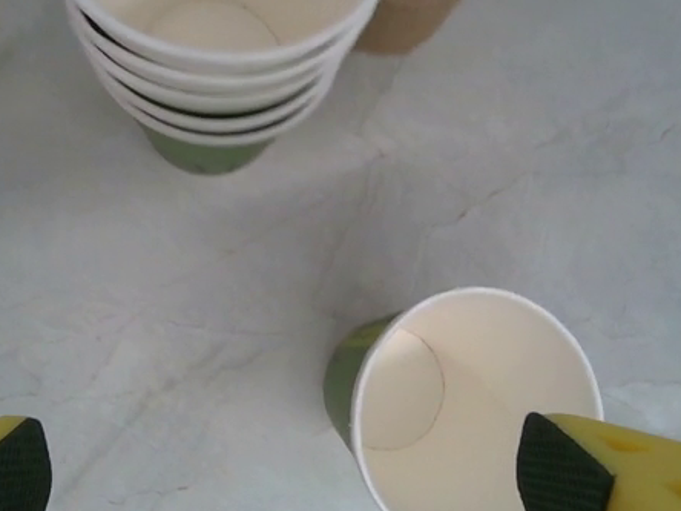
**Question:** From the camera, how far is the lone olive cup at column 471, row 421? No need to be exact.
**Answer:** ~0.29 m.

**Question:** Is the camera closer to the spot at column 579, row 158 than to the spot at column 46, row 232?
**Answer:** Nope.

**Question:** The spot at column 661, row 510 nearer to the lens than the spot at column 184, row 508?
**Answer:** Yep.

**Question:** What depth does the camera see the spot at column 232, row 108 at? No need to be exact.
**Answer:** ~0.17 m.

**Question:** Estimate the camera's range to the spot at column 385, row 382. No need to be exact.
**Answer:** ~0.31 m.

